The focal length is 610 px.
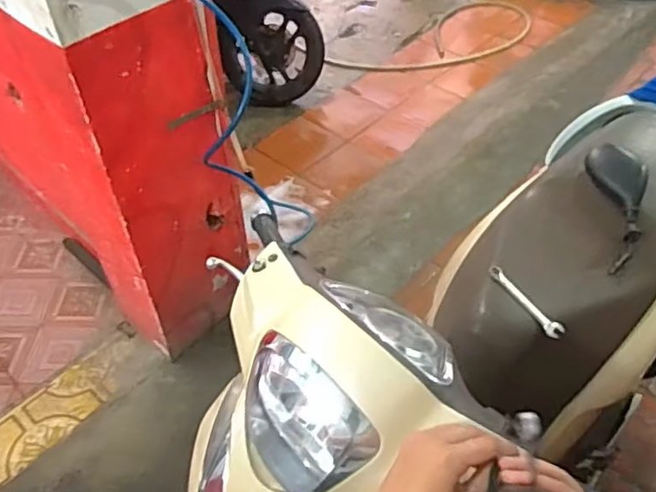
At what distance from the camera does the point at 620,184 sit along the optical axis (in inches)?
46.41

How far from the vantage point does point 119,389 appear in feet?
5.83

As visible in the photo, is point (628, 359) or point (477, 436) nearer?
point (477, 436)

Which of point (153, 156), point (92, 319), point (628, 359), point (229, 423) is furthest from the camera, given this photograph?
point (92, 319)

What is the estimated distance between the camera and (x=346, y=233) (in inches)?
86.30

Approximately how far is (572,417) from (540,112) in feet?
6.04

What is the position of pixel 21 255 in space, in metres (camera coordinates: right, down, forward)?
(-1.105, 0.036, 2.180)

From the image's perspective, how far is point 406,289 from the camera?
2094mm

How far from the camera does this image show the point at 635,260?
43.57 inches

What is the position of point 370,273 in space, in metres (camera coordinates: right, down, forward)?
(0.147, 0.095, 2.117)

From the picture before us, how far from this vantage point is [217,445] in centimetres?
85.5

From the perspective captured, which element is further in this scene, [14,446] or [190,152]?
[14,446]

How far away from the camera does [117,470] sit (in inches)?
64.11

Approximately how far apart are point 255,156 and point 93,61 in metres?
1.56

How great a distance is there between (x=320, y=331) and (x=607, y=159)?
30.91 inches

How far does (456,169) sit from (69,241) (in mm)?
1443

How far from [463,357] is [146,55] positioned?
85.8 cm

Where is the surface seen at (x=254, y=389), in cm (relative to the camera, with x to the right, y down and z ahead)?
(-8.8, 17.1, 72.5)

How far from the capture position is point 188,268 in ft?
5.46

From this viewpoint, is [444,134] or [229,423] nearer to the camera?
[229,423]

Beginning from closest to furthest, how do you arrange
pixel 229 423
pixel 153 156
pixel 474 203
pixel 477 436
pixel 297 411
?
1. pixel 477 436
2. pixel 297 411
3. pixel 229 423
4. pixel 153 156
5. pixel 474 203

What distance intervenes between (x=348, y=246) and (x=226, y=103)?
848 millimetres

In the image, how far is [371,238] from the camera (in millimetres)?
2195
